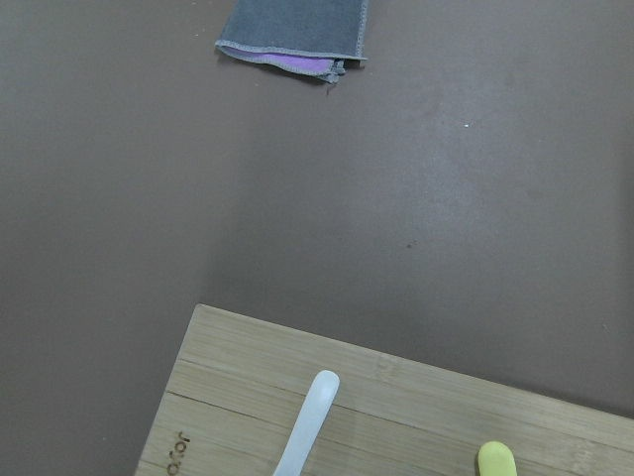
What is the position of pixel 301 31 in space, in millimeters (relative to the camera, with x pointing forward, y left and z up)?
(426, 15, 191)

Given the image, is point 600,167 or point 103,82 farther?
point 103,82

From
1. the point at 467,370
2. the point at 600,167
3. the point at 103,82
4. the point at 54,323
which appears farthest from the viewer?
the point at 103,82

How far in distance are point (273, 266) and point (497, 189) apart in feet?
0.629

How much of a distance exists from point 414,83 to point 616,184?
187mm

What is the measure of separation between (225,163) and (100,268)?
5.16 inches

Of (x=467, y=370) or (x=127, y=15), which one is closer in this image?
(x=467, y=370)

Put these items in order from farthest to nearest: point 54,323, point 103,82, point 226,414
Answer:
1. point 103,82
2. point 54,323
3. point 226,414

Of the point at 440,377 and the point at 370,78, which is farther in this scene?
the point at 370,78

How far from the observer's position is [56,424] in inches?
12.78

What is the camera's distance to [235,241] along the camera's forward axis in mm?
367

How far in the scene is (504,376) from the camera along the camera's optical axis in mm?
325

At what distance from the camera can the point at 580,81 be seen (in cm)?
40.6

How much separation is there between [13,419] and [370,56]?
412mm

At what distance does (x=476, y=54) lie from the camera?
42.0 centimetres

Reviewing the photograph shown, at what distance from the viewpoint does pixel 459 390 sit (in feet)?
1.008

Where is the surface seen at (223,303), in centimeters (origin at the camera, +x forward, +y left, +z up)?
(35.0, 7.2, -5.1)

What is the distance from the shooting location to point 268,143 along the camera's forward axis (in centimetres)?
39.6

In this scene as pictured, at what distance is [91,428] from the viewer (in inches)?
12.71

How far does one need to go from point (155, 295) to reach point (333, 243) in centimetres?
14.4

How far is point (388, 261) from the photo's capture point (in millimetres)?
357

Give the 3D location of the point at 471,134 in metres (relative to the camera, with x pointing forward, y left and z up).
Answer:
(0.392, -0.131, 0.087)

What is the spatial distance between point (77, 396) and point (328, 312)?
0.627 feet
